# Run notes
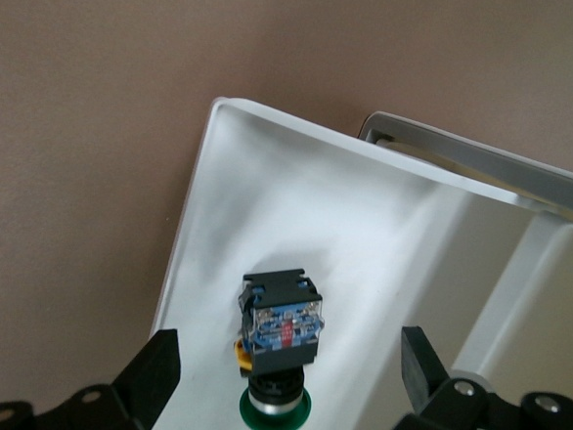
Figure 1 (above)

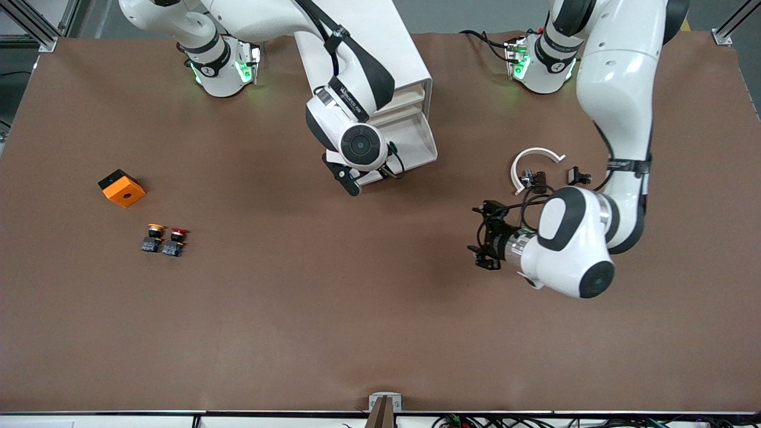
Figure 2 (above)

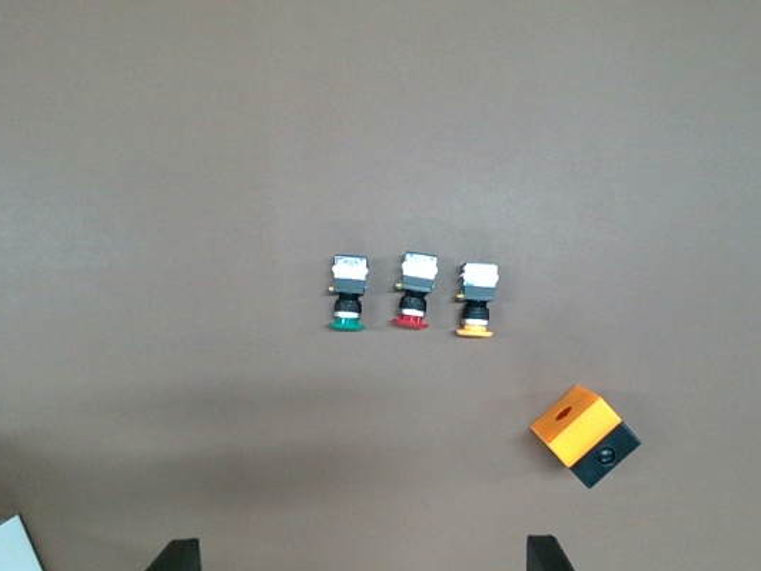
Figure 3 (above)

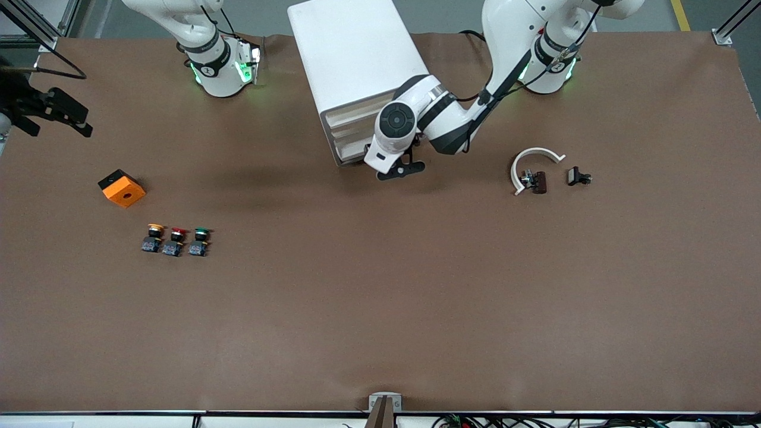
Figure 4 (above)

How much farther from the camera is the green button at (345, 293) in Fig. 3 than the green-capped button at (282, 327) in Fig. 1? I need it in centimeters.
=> 39.9
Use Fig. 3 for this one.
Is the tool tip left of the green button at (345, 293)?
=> no
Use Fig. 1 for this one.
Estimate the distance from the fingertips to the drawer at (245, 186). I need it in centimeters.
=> 7.0
